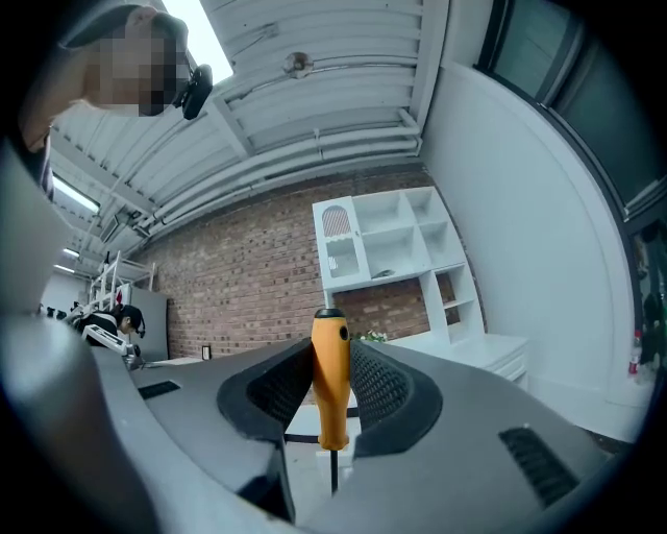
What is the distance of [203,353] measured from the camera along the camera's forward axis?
47.52 inches

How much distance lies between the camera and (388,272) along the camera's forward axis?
40.66 inches

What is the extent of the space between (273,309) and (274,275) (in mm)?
297

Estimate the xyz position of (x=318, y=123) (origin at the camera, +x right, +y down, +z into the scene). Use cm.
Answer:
(-15.3, -150.3, 135.1)

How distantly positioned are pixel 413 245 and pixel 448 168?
919 mm

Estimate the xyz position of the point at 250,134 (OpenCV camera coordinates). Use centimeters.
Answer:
(-87.9, -139.5, 128.8)

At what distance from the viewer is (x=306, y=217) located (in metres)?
1.50

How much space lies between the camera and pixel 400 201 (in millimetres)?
1158

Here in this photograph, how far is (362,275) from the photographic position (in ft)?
3.12

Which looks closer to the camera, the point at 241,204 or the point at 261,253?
the point at 261,253

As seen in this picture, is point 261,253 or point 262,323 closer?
point 262,323

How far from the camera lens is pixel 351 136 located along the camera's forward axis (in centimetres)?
118.8

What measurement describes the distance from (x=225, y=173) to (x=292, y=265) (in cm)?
118.4

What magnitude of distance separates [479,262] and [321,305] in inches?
55.50

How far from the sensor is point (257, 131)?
1.29 meters

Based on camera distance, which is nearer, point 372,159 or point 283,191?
point 372,159

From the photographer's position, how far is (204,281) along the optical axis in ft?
4.80

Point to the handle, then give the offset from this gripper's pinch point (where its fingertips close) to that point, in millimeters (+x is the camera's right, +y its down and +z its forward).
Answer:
[331, 375], offset (6, 24, -11)
